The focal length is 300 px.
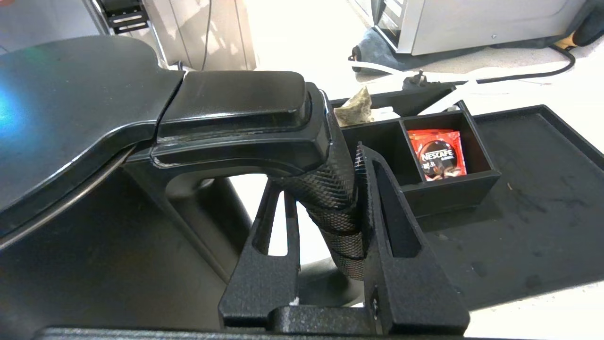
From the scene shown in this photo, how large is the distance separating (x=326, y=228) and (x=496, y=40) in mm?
606

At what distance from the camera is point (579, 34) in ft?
1.791

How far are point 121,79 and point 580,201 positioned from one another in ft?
1.548

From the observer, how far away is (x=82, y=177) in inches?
3.13

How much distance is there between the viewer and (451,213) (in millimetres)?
358

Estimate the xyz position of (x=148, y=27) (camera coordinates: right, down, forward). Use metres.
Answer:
(-0.645, -0.595, 1.242)

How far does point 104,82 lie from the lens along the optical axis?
0.099 metres

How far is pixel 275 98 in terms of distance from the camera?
0.093 m

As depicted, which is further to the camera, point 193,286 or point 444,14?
point 444,14

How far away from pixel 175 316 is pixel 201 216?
0.045 metres

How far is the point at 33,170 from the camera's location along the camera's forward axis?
76 mm

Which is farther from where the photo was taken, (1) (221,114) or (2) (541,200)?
(2) (541,200)

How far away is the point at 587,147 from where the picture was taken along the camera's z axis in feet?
1.303

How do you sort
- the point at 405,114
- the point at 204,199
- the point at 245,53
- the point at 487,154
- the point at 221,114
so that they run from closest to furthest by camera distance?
the point at 221,114 < the point at 204,199 < the point at 487,154 < the point at 405,114 < the point at 245,53

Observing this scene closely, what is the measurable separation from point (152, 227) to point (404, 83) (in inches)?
18.79

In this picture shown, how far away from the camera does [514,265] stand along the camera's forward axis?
0.313 metres

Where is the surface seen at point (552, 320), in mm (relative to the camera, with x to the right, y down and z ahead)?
(233, 140, 281)

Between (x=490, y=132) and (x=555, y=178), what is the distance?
9.7 centimetres

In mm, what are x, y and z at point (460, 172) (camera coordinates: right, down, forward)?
(181, 1, 351)

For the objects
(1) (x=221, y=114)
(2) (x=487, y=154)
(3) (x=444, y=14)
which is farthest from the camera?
(3) (x=444, y=14)

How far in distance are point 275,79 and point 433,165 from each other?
11.63 inches

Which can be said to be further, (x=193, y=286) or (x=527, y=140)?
(x=527, y=140)

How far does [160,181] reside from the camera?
89 millimetres
